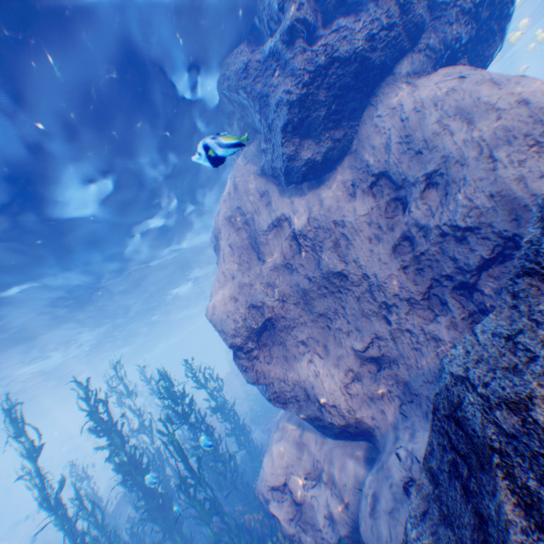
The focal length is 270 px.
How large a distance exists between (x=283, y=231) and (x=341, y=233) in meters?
1.74

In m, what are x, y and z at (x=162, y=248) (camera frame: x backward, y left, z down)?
(-16.44, 6.60, -1.41)

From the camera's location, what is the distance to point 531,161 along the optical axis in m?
4.10

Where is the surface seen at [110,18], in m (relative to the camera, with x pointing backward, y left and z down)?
(-5.49, 3.25, -5.12)

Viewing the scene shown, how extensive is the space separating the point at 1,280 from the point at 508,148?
14990 millimetres

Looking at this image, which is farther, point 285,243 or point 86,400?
point 86,400

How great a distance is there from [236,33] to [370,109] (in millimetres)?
4396

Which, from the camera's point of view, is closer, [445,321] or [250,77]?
[445,321]

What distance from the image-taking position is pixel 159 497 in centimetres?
833

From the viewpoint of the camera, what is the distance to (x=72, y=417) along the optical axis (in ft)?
226

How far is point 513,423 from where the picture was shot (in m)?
2.05

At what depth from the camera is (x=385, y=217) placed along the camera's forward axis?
20.1 feet

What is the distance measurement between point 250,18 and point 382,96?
14.4ft

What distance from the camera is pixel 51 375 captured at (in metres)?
24.5

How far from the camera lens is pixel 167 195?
1196cm

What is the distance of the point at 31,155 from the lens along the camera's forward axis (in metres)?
6.81

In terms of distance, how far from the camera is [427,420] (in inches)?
206

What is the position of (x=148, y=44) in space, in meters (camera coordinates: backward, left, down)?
(-6.34, 2.88, -5.30)

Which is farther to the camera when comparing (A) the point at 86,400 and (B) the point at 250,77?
(A) the point at 86,400

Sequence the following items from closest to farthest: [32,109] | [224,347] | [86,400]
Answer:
[32,109] < [86,400] < [224,347]

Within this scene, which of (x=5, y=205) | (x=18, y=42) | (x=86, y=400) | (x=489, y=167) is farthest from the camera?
(x=86, y=400)

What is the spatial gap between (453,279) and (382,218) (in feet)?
6.39

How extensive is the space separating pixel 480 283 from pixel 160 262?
17.3 metres
